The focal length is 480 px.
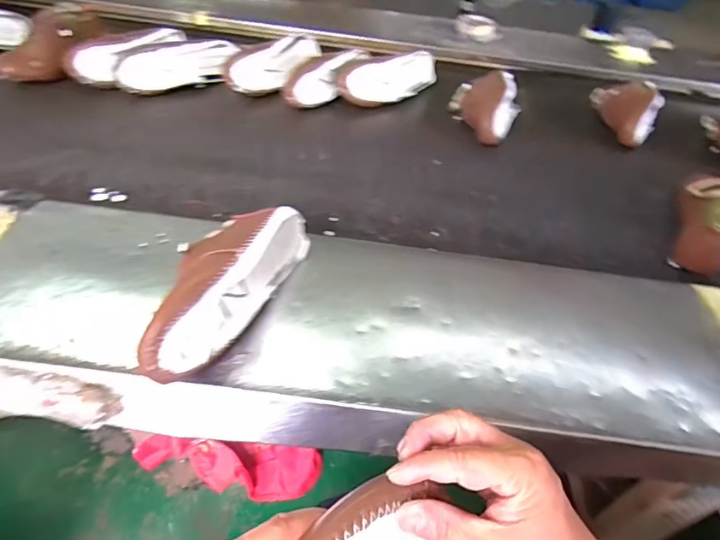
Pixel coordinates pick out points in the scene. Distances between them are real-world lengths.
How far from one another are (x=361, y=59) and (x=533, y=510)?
2.738 ft

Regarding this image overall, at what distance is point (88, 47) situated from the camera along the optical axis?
811 mm

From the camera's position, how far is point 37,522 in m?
0.934

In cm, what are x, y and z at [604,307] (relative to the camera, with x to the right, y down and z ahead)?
(27.3, 4.1, 53.8)

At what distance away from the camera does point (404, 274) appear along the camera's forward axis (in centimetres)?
55.0

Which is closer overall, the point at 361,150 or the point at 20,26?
the point at 361,150

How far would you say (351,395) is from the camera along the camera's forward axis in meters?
0.443

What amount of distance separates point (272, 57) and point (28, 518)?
0.991 meters

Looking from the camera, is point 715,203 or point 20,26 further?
point 20,26

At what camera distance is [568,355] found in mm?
492

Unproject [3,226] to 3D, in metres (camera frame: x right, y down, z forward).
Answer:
(-0.396, -0.048, 0.538)

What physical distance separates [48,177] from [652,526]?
1.079 m

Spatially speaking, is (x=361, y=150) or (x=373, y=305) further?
(x=361, y=150)

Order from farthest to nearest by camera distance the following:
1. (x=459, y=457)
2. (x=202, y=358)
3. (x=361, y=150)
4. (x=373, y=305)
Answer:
(x=361, y=150) > (x=373, y=305) > (x=202, y=358) > (x=459, y=457)

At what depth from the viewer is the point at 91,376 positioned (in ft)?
1.435

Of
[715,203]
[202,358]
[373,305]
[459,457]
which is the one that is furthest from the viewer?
[715,203]

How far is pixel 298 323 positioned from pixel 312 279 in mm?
58

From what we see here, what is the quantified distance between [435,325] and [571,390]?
0.143m

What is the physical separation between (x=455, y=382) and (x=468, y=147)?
0.492m

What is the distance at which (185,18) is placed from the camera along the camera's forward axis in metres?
1.030

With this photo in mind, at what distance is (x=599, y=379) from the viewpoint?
0.475 m

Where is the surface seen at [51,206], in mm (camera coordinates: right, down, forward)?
(-363, -75, 569)

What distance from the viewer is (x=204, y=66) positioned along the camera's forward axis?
0.856 m
